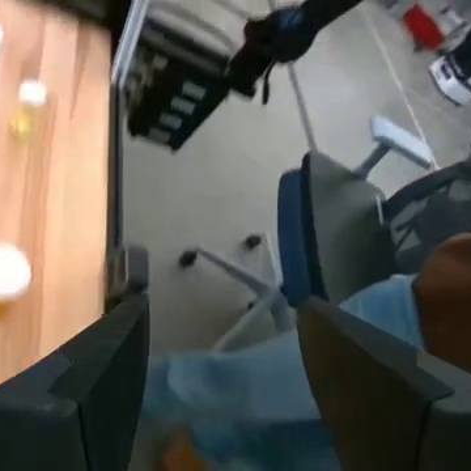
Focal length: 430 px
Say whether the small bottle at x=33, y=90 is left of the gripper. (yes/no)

yes

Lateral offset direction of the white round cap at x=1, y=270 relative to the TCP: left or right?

Left for the white round cap at x=1, y=270.

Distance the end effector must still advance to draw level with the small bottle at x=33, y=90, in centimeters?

About 36.8 cm along the axis.

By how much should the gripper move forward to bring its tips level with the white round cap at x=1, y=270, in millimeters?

Estimated 210 mm.

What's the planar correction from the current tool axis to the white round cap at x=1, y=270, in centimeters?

The gripper should go 15.8 cm left and 8.2 cm down.

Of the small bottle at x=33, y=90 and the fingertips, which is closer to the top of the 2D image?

The small bottle at x=33, y=90 is nearer the top of the 2D image than the fingertips.

